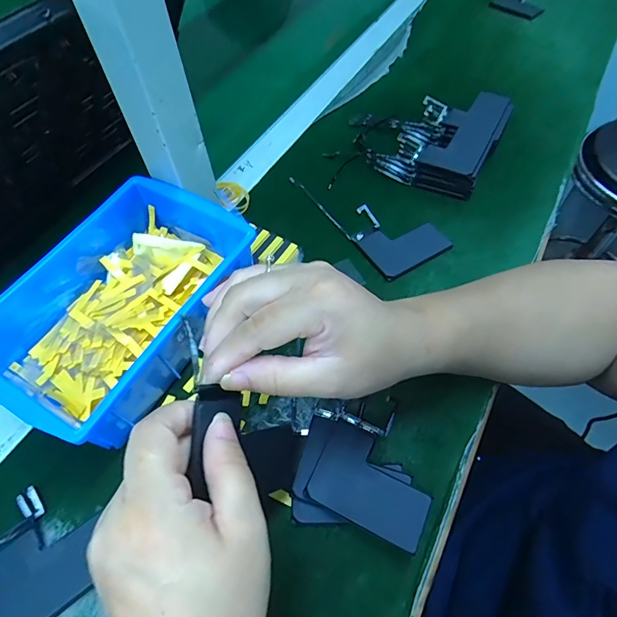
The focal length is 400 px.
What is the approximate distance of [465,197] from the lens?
425mm

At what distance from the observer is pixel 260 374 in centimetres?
19.6

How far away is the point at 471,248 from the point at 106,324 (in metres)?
0.336

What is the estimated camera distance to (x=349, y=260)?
0.380 m

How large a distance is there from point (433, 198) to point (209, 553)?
0.393 meters

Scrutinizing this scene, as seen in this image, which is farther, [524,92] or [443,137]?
[524,92]

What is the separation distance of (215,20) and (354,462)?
6.157 feet

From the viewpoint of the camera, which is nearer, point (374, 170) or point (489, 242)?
point (489, 242)

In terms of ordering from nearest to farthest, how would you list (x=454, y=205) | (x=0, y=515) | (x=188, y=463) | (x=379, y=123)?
(x=188, y=463) < (x=0, y=515) < (x=454, y=205) < (x=379, y=123)

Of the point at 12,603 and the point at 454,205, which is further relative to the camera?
the point at 454,205

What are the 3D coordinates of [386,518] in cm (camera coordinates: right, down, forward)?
(5.0, 13.3, 25.3)

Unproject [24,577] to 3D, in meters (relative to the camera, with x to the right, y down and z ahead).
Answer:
(-0.176, 0.167, 0.248)

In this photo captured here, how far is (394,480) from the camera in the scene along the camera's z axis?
10.43 inches

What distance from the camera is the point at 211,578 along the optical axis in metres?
0.146

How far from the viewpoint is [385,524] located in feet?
0.824

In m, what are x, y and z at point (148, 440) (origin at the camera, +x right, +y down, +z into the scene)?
(-0.066, 0.054, 0.164)

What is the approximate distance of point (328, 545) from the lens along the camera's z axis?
0.257 metres

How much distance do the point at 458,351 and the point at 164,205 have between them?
0.899 feet

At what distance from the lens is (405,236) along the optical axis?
389mm

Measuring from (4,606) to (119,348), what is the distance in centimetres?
16.7

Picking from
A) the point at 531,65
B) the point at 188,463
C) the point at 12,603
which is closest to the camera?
the point at 188,463

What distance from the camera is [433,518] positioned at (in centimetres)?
26.4

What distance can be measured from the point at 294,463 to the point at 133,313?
0.173m
